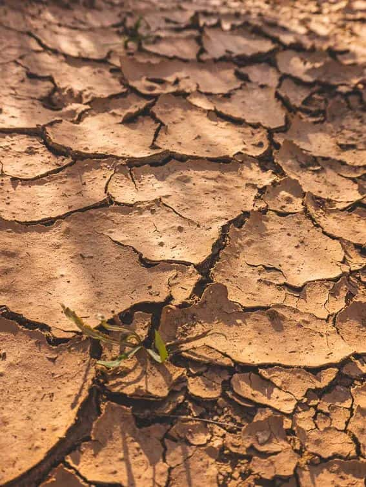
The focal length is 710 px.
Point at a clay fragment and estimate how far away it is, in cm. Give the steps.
Location: (204, 132)
Edges: (153, 113), (266, 149)
Size in the image = sqrt((266 - 153)^2 + (149 - 113)^2) = 119 px
Actual size ≈ 12.3 cm
Depth = focal length * actual size / size in the image = 710 * 12.3 / 119 = 73.4 cm
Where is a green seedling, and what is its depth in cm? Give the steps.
Location: (123, 341)
Edges: (64, 312), (167, 357)
Size in the image = sqrt((167 - 64)^2 + (357 - 312)^2) = 112 px
Actual size ≈ 8.6 cm
Depth = focal length * actual size / size in the image = 710 * 8.6 / 112 = 54.5 cm
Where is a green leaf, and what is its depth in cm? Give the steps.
Location: (119, 358)
Edges: (98, 364), (141, 347)
Size in the image = sqrt((141 - 98)^2 + (364 - 347)^2) = 46 px
Actual size ≈ 3.5 cm
Depth = focal length * actual size / size in the image = 710 * 3.5 / 46 = 54.0 cm
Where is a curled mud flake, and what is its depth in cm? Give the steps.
Location: (257, 330)
Edges: (162, 317), (354, 350)
Size in the image = sqrt((354 - 162)^2 + (350 - 317)^2) = 195 px
Actual size ≈ 15.7 cm
Depth = focal length * actual size / size in the image = 710 * 15.7 / 195 = 57.2 cm
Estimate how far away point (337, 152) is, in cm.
74.1
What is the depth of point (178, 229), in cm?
63.8
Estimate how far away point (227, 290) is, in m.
0.60
